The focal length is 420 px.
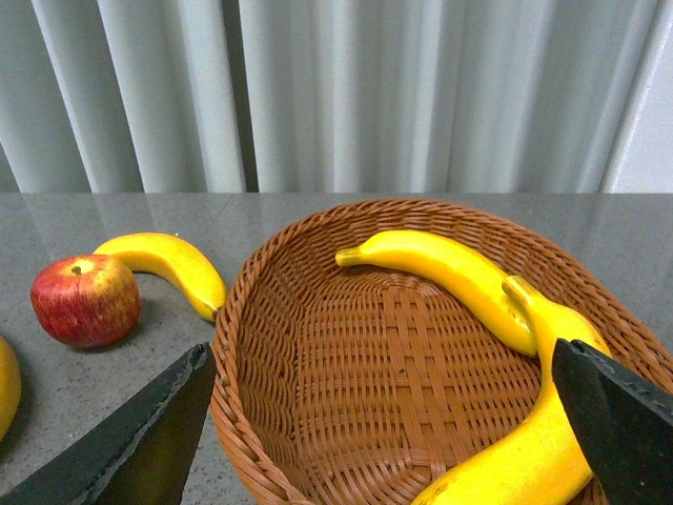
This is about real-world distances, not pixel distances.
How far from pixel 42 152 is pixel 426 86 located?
58.0 centimetres

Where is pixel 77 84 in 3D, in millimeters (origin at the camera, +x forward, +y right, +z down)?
(567, -355, -237)

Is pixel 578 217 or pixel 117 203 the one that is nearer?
pixel 578 217

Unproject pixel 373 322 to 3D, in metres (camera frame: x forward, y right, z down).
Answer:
(0.339, 0.030, 0.052)

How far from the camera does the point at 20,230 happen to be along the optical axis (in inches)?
20.76

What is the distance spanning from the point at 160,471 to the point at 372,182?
0.61 meters

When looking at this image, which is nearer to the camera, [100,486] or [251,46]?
[100,486]

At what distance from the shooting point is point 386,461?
0.765ft

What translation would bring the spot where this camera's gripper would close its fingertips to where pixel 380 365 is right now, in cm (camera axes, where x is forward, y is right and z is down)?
(19.7, 2.3, 5.4)

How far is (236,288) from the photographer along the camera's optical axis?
292 millimetres

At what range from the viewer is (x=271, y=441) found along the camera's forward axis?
21.9 cm

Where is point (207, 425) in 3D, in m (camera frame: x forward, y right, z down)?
(0.267, -0.083, 0.108)

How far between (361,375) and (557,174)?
0.53m

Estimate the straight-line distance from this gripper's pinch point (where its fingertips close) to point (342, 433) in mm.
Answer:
169

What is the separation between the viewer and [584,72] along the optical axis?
0.57 metres

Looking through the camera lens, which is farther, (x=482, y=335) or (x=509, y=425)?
(x=482, y=335)

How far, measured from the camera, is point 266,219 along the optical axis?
550mm

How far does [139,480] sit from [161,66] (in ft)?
2.05

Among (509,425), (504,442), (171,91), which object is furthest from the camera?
(171,91)

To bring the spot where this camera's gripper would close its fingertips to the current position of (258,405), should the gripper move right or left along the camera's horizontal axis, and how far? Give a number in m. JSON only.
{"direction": "left", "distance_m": 0.052}

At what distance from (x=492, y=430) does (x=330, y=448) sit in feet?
0.32

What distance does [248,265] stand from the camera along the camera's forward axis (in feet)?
1.03

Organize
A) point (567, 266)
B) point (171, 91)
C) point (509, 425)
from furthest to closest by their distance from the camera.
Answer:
point (171, 91)
point (567, 266)
point (509, 425)

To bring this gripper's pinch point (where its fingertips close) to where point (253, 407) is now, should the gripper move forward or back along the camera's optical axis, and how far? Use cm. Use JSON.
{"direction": "forward", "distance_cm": 12.6}

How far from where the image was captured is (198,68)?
0.56 metres

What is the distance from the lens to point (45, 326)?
312mm

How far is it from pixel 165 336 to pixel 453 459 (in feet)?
0.80
